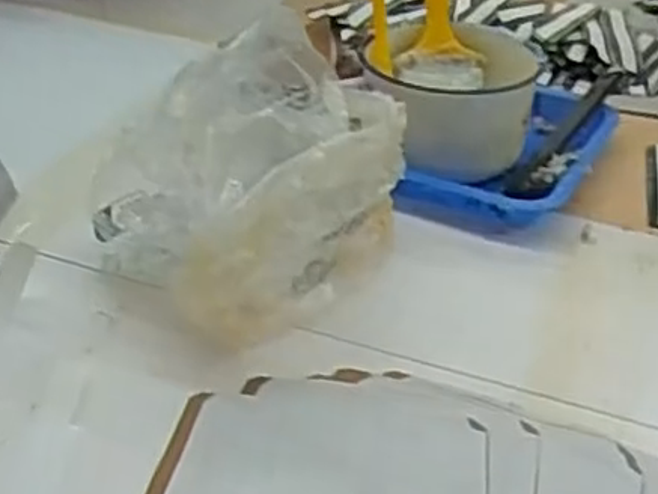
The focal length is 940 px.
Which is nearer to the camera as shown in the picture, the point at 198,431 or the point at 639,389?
the point at 198,431

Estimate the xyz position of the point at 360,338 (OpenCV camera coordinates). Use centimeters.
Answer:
(2.0, 5.8, 59.7)

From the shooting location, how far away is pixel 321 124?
633 mm

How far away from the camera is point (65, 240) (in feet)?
2.057

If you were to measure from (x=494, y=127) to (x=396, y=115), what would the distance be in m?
0.180

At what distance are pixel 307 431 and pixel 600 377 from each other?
18.6 centimetres

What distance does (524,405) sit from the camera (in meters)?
0.551

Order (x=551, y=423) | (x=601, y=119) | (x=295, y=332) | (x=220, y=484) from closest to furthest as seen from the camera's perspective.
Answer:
(x=220, y=484) → (x=551, y=423) → (x=295, y=332) → (x=601, y=119)

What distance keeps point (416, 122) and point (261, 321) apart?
231mm

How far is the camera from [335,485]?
48.4 cm

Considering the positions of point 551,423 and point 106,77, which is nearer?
point 551,423

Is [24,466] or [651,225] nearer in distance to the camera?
[24,466]

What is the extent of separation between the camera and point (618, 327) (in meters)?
0.614

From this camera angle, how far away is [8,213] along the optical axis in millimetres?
677

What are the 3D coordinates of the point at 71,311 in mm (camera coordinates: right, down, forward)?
(-167, 42, 597)

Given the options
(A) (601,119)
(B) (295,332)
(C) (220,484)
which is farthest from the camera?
(A) (601,119)

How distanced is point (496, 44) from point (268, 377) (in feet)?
1.252

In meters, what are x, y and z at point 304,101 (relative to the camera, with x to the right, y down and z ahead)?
(-0.017, -0.100, 0.644)

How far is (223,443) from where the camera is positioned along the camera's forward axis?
0.509 meters

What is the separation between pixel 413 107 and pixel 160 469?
361mm

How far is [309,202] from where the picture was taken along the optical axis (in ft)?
1.913

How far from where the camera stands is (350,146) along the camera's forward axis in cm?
54.9

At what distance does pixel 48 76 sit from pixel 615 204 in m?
0.537
